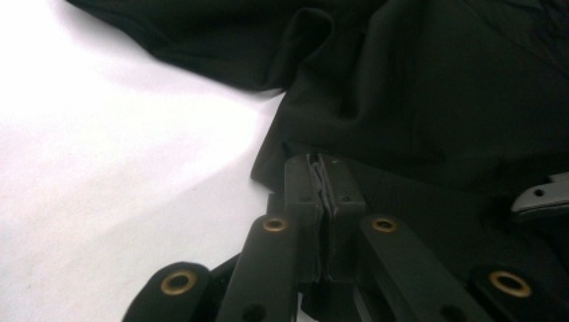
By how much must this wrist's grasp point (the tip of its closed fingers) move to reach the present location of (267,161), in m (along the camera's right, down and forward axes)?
(-0.016, -0.007, -0.003)

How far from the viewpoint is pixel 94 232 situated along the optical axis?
0.102m

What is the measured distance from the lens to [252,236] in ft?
0.218

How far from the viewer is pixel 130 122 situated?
0.399 feet

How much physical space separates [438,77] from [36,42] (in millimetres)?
200

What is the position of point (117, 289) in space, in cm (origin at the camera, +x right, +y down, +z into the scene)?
(-5.6, 4.3, 9.7)

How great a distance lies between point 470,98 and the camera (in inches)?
6.47

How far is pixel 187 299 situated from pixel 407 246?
0.046 m

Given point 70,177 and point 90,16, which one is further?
point 90,16

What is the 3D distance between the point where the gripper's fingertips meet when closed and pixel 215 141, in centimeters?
4.5

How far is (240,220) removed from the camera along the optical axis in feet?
0.377

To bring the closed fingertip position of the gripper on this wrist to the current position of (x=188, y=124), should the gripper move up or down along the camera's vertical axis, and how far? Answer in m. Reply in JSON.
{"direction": "up", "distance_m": 0.024}

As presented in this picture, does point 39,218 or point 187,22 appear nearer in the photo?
point 39,218

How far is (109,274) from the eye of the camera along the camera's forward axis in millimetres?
98

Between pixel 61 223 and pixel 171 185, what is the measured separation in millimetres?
38

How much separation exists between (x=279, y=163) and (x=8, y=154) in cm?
10.0

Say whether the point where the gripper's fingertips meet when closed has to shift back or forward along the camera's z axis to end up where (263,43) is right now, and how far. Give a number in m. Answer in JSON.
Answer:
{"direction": "forward", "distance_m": 0.030}

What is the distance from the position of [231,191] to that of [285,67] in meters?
0.061

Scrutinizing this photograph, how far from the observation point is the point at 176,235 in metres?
0.108

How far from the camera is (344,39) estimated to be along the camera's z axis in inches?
6.11

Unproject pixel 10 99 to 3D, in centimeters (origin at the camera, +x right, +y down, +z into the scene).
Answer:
(-10.9, -2.4, 11.5)

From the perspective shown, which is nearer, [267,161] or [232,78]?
[267,161]

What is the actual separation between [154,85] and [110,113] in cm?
2.3

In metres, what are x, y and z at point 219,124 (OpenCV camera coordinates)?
(-0.029, -0.017, 0.131)

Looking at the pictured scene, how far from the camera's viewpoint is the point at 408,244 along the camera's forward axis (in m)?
0.063
